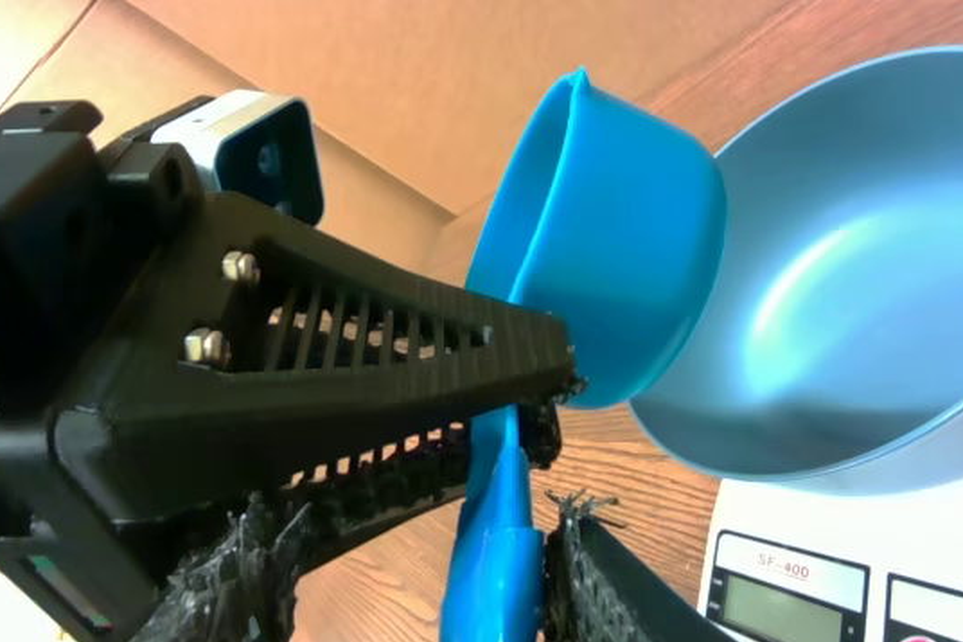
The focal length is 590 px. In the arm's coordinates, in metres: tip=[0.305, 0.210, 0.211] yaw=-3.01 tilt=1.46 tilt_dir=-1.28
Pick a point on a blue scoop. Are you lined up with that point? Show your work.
Blue scoop: at (602, 236)
Where the gripper would land, going straight down: (430, 535)
Gap right in the picture ~ 0.042 m
Gap up in the picture ~ 0.054 m
Picture right, in the arm's axes = (cos(yaw), sin(yaw)) = (cos(-3.01), sin(-3.01)) = (-0.991, -0.131)
Picture up, in the arm's axes = (-sin(yaw), cos(yaw)) = (0.131, -0.991)
Move = gap right * picture right + gap up * picture up = 0.042 * (-0.991, -0.131) + 0.054 * (0.131, -0.991) = (-0.035, -0.059) m
New position = tip + move = (0.305, 0.210) + (-0.035, -0.059) = (0.270, 0.151) m
Distance to move = sqrt((-0.035)**2 + (-0.059)**2) = 0.069 m
Lined up (within 0.02 m)? 0.069 >= 0.02, so no
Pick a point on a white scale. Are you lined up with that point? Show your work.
White scale: at (838, 572)
Where the gripper would land, going straight down: (430, 535)
Gap right in the picture ~ -0.016 m (as if seen from straight overhead; perspective puts the point's pixel right of the landing spot)
Gap up in the picture ~ 0.070 m (as if seen from straight overhead; perspective puts the point's pixel below the landing spot)
Picture right, in the arm's axes = (cos(yaw), sin(yaw)) = (cos(-3.01), sin(-3.01)) = (-0.991, -0.131)
Picture up, in the arm's axes = (-sin(yaw), cos(yaw)) = (0.131, -0.991)
Move = gap right * picture right + gap up * picture up = -0.016 * (-0.991, -0.131) + 0.070 * (0.131, -0.991) = (0.025, -0.067) m
New position = tip + move = (0.305, 0.210) + (0.025, -0.067) = (0.330, 0.143) m
Distance to move = sqrt(0.025**2 + (-0.067)**2) = 0.072 m
Lined up (within 0.02 m)? 0.072 >= 0.02, so no
